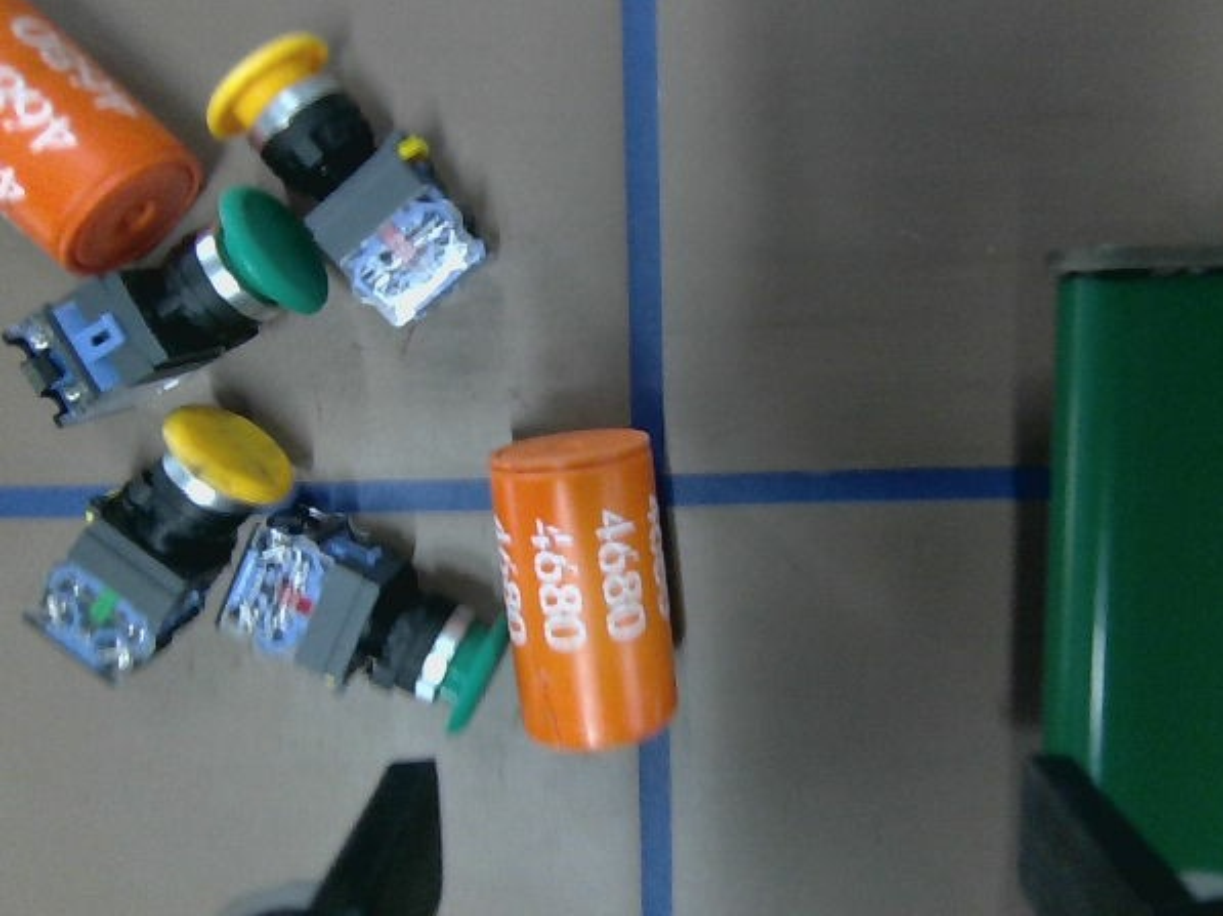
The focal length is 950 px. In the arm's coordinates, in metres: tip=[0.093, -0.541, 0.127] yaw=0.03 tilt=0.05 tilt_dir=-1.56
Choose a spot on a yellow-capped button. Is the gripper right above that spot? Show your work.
Yellow-capped button: pixel (230, 453)
Spot straight below the gripper: (701, 547)
Gap right in the image ≈ -0.131 m
Gap up in the image ≈ 0.037 m
Image right, in the arm's axes = (cos(yaw), sin(yaw)) = (cos(0.03), sin(0.03)) = (1.000, 0.030)
Image up, in the arm's axes = (-sin(yaw), cos(yaw)) = (-0.030, 1.000)
Move = gap right × image right + gap up × image up = -0.131 × (1.000, 0.030) + 0.037 × (-0.030, 1.000) = (-0.132, 0.033) m
Goal = tip + move = (0.093, -0.541) + (-0.132, 0.033) = (-0.039, -0.508) m
Length of the move = √((-0.132)² + 0.033²) = 0.136 m
Lined up (within 0.02 m)? 0.136 ≥ 0.02, so no
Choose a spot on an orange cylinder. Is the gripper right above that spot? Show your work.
Orange cylinder: pixel (576, 507)
Spot straight below the gripper: (701, 547)
Gap right in the image ≈ -0.034 m
Gap up in the image ≈ 0.024 m
Image right, in the arm's axes = (cos(yaw), sin(yaw)) = (cos(0.03), sin(0.03)) = (1.000, 0.030)
Image up, in the arm's axes = (-sin(yaw), cos(yaw)) = (-0.030, 1.000)
Move = gap right × image right + gap up × image up = -0.034 × (1.000, 0.030) + 0.024 × (-0.030, 1.000) = (-0.035, 0.023) m
Goal = tip + move = (0.093, -0.541) + (-0.035, 0.023) = (0.058, -0.518) m
Length of the move = √((-0.035)² + 0.023²) = 0.042 m
Lined up (within 0.02 m)? 0.042 ≥ 0.02, so no
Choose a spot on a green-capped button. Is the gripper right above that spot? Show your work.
Green-capped button: pixel (271, 251)
Spot straight below the gripper: (701, 547)
Gap right in the image ≈ -0.112 m
Gap up in the image ≈ 0.091 m
Image right, in the arm's axes = (cos(yaw), sin(yaw)) = (cos(0.03), sin(0.03)) = (1.000, 0.030)
Image up, in the arm's axes = (-sin(yaw), cos(yaw)) = (-0.030, 1.000)
Move = gap right × image right + gap up × image up = -0.112 × (1.000, 0.030) + 0.091 × (-0.030, 1.000) = (-0.115, 0.088) m
Goal = tip + move = (0.093, -0.541) + (-0.115, 0.088) = (-0.022, -0.453) m
Length of the move = √((-0.115)² + 0.088²) = 0.145 m
Lined up (within 0.02 m)? 0.145 ≥ 0.02, so no
